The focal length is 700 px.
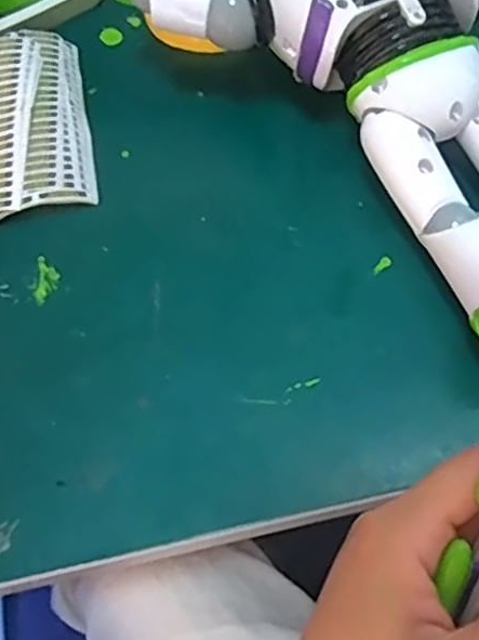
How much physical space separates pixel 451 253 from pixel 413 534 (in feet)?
0.48

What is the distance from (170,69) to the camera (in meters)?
0.42

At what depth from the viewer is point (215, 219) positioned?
36.8cm

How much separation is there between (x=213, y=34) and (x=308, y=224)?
10.9 centimetres

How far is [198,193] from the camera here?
377 millimetres

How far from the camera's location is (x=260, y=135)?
15.44 inches

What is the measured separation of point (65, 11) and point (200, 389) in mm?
259

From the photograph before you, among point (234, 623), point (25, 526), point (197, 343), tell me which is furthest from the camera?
point (234, 623)

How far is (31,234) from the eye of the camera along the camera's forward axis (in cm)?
36.6

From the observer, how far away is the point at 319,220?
366 mm

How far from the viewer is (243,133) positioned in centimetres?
39.4

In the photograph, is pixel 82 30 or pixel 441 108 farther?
pixel 82 30

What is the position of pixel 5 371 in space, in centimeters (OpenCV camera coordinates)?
(-11.1, 2.4, 34.0)

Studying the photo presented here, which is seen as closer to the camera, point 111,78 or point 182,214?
point 182,214

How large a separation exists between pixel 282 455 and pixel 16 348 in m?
0.14

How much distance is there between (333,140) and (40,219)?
16.6 cm

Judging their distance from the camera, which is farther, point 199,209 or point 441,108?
point 199,209

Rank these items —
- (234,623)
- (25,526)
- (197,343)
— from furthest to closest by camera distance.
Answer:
(234,623) → (197,343) → (25,526)

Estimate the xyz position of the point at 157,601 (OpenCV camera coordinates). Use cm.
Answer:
(-4.3, 14.7, 38.7)

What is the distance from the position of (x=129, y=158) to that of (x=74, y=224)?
2.03 inches

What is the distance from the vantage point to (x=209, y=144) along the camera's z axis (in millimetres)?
393

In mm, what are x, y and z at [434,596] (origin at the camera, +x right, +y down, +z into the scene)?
(55, 78, 206)

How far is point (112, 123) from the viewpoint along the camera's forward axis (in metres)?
0.40
